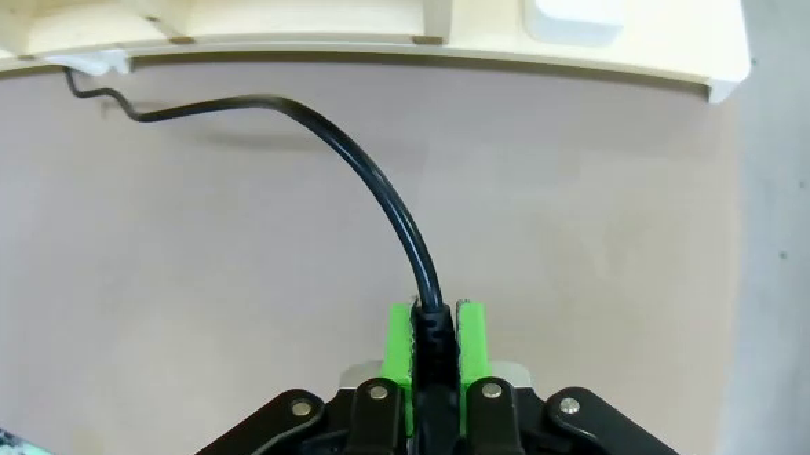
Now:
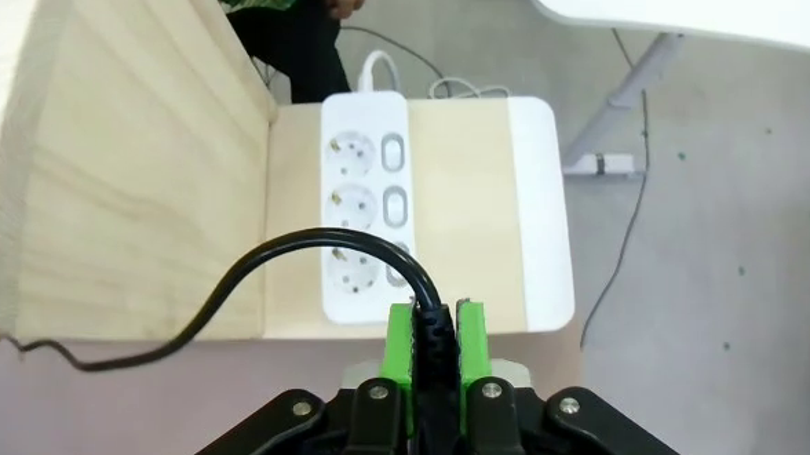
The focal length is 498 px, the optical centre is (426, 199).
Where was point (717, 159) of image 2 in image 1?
[785, 71]
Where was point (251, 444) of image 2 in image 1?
on the gripper
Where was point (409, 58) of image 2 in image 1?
out of view
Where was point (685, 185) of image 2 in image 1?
[755, 89]
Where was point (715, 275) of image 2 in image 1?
[777, 181]
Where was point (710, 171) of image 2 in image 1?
[778, 81]
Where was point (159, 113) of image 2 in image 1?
out of view
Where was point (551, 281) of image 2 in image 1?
[729, 38]
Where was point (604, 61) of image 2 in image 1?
out of view
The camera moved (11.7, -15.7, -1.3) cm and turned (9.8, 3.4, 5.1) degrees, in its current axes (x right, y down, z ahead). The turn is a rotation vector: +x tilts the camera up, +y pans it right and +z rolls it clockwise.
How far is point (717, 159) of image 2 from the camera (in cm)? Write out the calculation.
In image 1: (785, 71)
Lens distortion: too large to triangulate
Depth ≈ 146.0 cm
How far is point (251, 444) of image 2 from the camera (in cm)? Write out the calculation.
In image 1: it moves with the camera, so can't triangulate
Depth ≈ 8.7 cm
